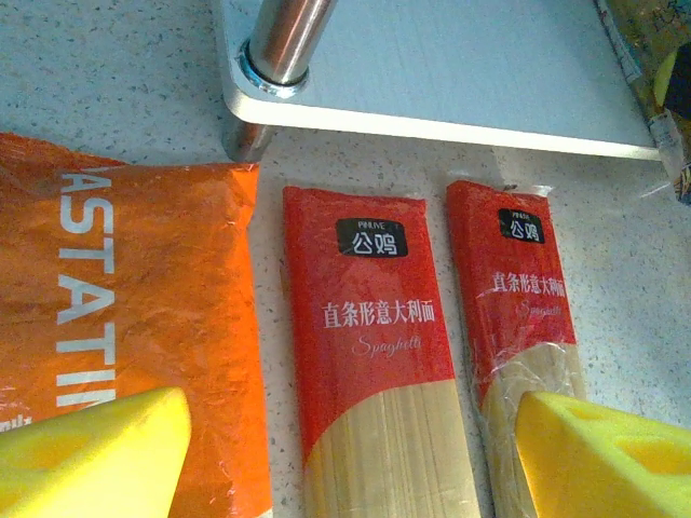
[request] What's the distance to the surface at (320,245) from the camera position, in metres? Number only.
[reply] 0.206
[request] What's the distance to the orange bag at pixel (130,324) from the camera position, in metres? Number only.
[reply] 0.135
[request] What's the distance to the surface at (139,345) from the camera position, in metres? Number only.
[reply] 0.134
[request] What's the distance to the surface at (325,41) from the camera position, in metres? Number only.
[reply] 0.196
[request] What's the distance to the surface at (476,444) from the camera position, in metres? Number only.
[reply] 0.237
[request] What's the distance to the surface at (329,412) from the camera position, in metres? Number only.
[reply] 0.186
